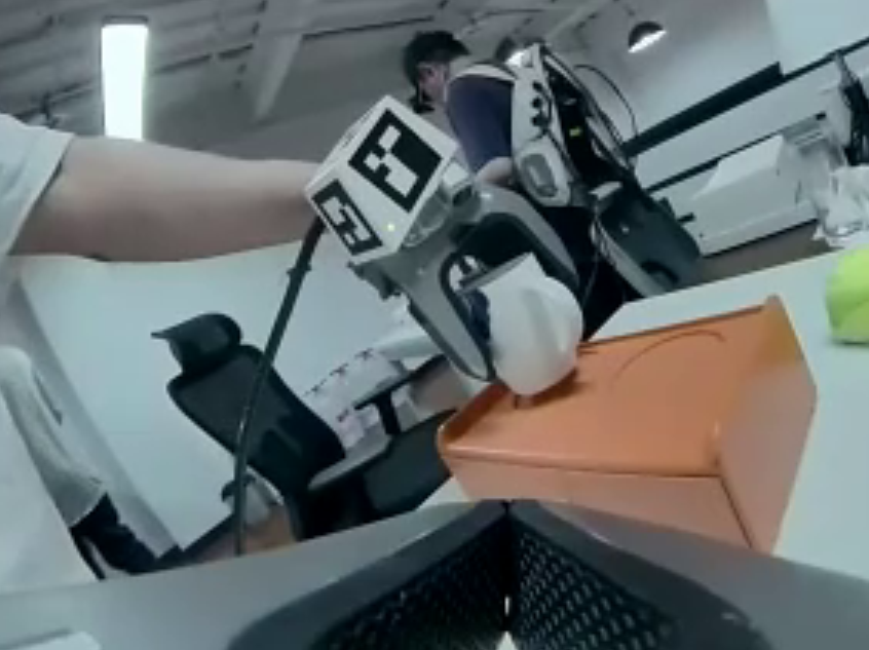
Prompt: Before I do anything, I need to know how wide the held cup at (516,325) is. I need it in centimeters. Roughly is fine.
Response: ~6 centimeters

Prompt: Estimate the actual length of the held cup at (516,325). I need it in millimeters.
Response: ~95 millimeters

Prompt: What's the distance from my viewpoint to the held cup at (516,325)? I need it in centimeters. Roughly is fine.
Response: ~32 centimeters

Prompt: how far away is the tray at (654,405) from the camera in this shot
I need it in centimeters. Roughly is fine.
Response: ~26 centimeters

